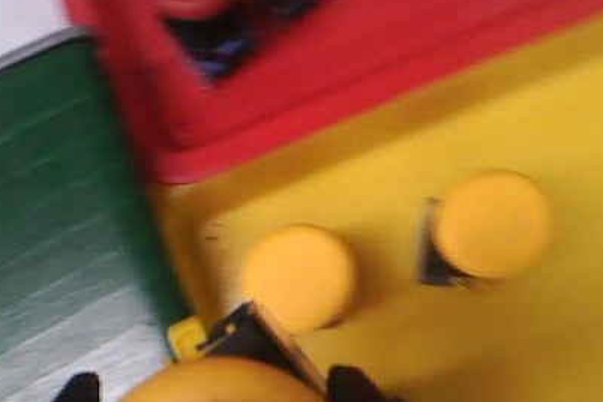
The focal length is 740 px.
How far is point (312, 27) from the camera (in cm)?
33.9
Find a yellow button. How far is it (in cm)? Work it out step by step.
Location: (492, 224)
Endpoints: (460, 268), (528, 177)
Span in the image = √((528 - 460)² + (268 - 177)²) = 114 px
Real span ≈ 3.8 cm
Depth = focal length · real span / span in the image = 740 · 3.8 / 114 = 24.7 cm
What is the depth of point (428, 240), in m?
0.297
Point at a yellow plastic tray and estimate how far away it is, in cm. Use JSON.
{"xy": [552, 378], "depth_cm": 30.5}
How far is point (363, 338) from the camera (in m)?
0.314
